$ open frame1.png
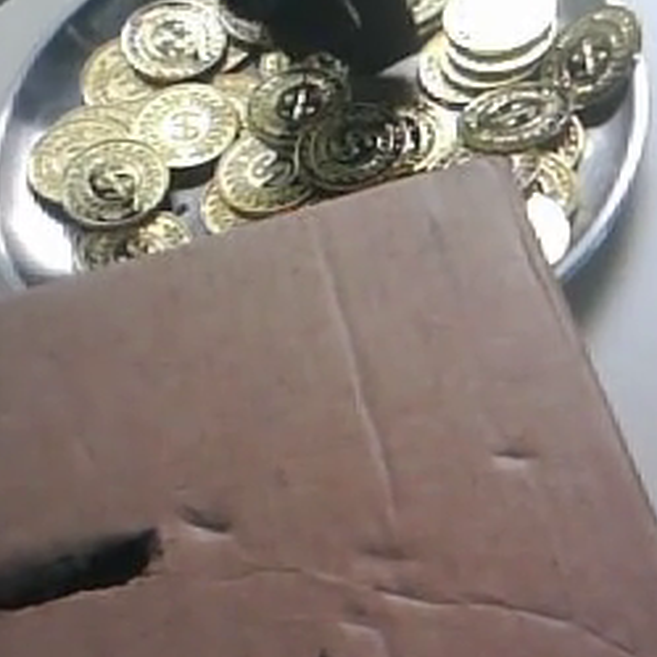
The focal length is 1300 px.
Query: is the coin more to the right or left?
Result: left
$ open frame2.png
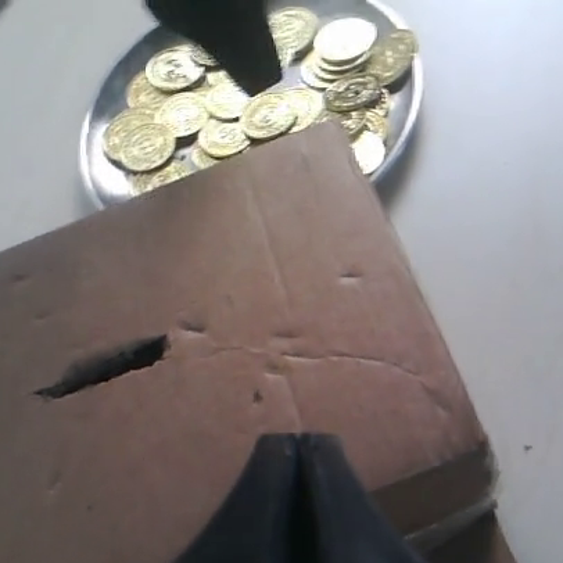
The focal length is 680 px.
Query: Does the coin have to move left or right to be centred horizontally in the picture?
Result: right
